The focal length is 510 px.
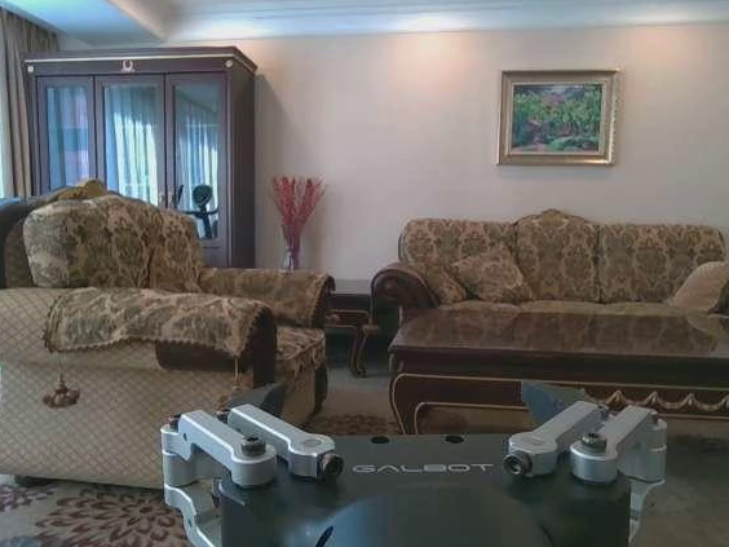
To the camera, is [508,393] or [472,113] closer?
[508,393]

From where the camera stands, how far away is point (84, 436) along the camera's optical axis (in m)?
1.529

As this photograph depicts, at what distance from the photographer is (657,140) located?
3224 millimetres

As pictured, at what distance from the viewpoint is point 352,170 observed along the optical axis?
139.09 inches

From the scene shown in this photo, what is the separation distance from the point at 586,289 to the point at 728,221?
1.095 meters

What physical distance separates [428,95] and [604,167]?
4.125ft

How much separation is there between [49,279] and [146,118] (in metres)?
2.170

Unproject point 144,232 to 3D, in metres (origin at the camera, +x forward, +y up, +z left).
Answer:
(1.913, 0.153, 0.821)

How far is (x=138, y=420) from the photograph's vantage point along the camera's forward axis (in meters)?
1.501

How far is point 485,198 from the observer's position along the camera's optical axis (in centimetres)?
341.5

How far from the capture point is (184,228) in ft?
7.312

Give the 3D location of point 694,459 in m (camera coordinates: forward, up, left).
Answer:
(1.845, -0.696, -1.232)

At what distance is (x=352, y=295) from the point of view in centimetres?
278.1

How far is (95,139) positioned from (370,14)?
6.612ft

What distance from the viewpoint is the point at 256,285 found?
2.256 metres

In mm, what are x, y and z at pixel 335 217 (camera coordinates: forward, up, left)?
(3571, 386, 203)

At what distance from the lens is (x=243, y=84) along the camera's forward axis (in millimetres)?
3383

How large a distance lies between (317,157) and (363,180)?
36.7cm

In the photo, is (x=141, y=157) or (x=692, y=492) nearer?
(x=692, y=492)

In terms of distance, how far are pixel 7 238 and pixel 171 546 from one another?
1011 millimetres
